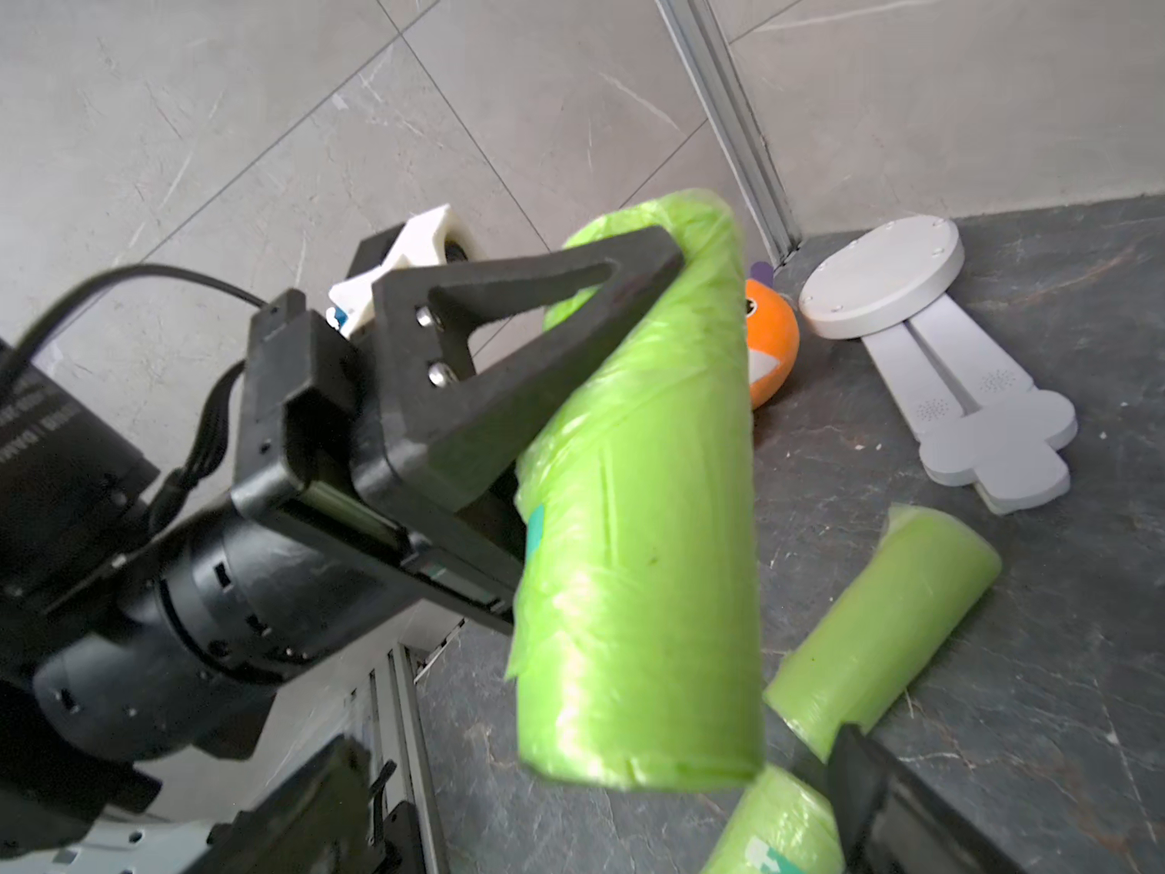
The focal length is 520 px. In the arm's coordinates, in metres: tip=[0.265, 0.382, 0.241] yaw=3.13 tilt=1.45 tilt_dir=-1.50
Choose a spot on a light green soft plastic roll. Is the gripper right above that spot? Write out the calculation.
Light green soft plastic roll: pixel (634, 655)
Going straight down, the gripper lands at: (613, 757)
Gap right in the picture ≈ 0.013 m
Gap up in the picture ≈ 0.007 m
Picture right, in the arm's axes = (cos(yaw), sin(yaw)) = (cos(3.13), sin(3.13)) = (-1.000, 0.012)
Picture up, in the arm's axes = (-sin(yaw), cos(yaw)) = (-0.012, -1.000)
Move = gap right × picture right + gap up × picture up = 0.013 × (-1.000, 0.012) + 0.007 × (-0.012, -1.000) = (-0.013, -0.007) m
Goal = tip + move = (0.265, 0.382) + (-0.013, -0.007) = (0.252, 0.375) m
Distance to move = √((-0.013)² + (-0.007)²) = 0.015 m
Lined up (within 0.02 m)? 0.015 < 0.02, so yes
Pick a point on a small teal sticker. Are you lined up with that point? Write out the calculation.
Small teal sticker: pixel (763, 857)
Going straight down, the gripper lands at: (613, 757)
Gap right in the picture ≈ -0.041 m (measured parallel to the ground, though from here the point appears right of the landing spot)
Gap up in the picture ≈ 0.047 m (measured parallel to the ground, though from here the point appears below the landing spot)
Picture right, in the arm's axes = (cos(yaw), sin(yaw)) = (cos(3.13), sin(3.13)) = (-1.000, 0.012)
Picture up, in the arm's axes = (-sin(yaw), cos(yaw)) = (-0.012, -1.000)
Move = gap right × picture right + gap up × picture up = -0.041 × (-1.000, 0.012) + 0.047 × (-0.012, -1.000) = (0.040, -0.047) m
Goal = tip + move = (0.265, 0.382) + (0.040, -0.047) = (0.305, 0.335) m
Distance to move = √(0.040² + (-0.047)²) = 0.062 m
Lined up (within 0.02 m)? 0.062 ≥ 0.02, so no
